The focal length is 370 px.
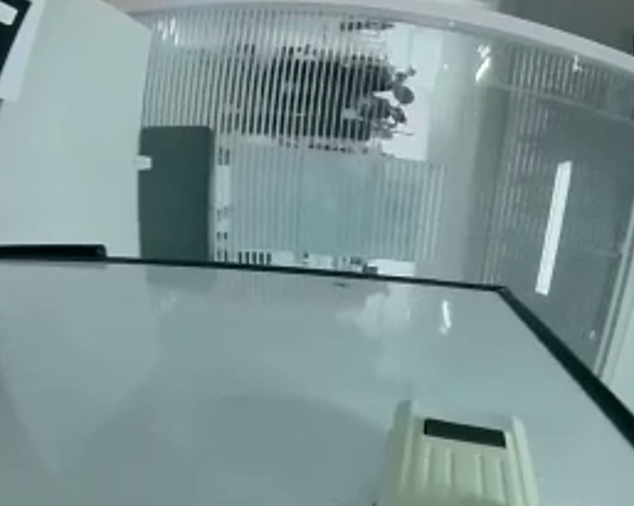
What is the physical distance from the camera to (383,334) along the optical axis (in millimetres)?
299

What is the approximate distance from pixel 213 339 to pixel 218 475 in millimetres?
147

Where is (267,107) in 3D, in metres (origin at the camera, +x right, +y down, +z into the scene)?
(-0.160, -0.433, 1.180)

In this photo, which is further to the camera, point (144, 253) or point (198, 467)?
point (144, 253)

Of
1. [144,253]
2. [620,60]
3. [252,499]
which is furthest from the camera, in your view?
[144,253]

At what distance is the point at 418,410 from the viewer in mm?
109

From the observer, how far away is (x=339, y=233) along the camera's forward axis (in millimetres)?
1191

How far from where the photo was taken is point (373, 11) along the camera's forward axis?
1.053 meters

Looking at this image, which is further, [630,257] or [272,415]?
[630,257]

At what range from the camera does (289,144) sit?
1.182 m

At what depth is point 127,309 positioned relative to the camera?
35.7cm

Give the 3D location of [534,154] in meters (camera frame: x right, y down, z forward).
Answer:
(0.640, -0.340, 1.034)

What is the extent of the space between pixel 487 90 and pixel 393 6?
0.365 metres

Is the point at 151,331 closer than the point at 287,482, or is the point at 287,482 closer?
the point at 287,482

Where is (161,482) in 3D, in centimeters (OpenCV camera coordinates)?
(-7.4, 9.2, 14.9)

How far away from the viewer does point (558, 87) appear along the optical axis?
0.990 metres

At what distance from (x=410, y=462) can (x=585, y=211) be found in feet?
4.124

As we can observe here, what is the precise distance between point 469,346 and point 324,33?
1123 mm

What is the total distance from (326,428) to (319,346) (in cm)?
9.8

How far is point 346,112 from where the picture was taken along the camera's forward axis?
44.79 inches

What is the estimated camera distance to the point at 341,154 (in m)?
1.157

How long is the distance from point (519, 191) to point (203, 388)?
3.662 feet

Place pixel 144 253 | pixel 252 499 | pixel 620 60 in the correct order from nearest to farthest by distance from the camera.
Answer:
pixel 252 499 < pixel 620 60 < pixel 144 253
